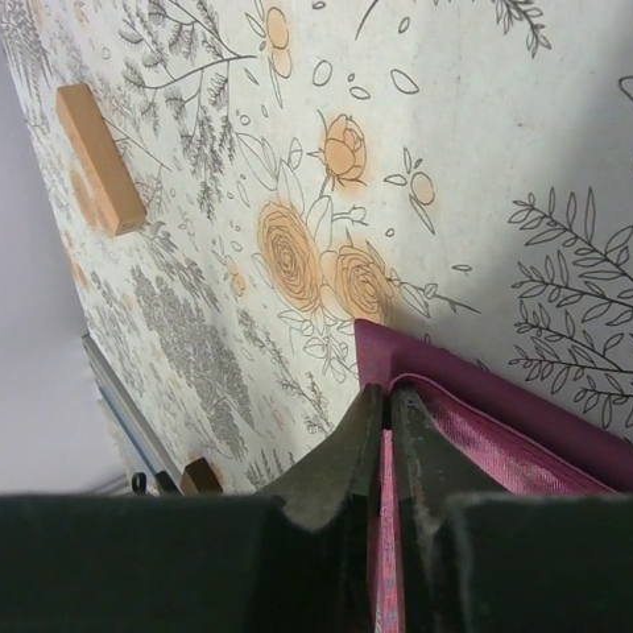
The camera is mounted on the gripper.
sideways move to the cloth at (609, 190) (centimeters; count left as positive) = -4
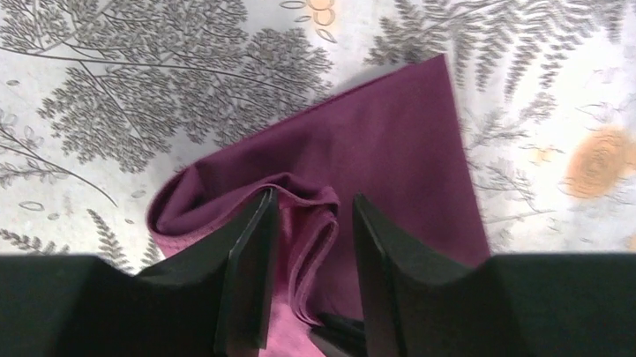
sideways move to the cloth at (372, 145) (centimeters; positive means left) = -3
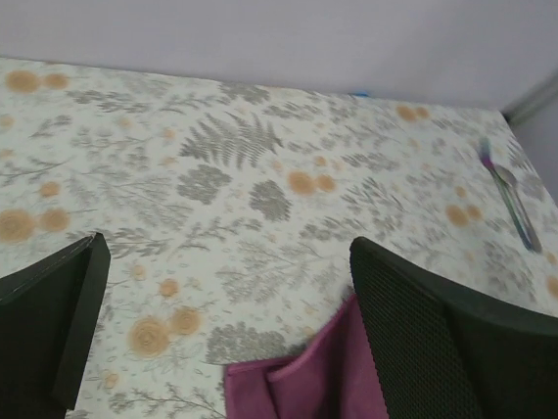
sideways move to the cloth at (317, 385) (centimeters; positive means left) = -9
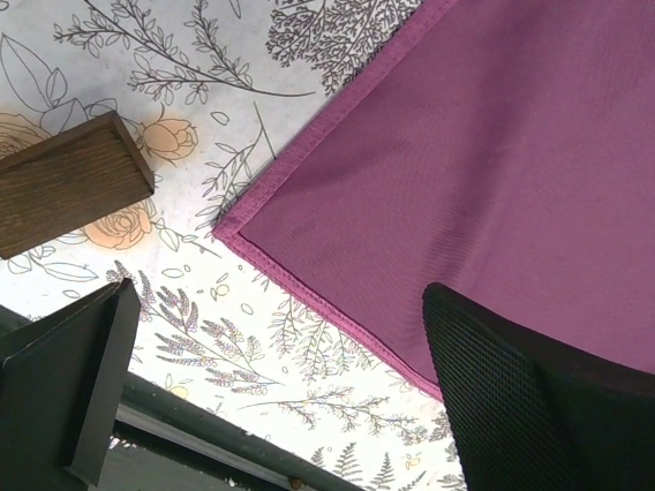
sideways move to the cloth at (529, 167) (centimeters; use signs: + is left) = -11
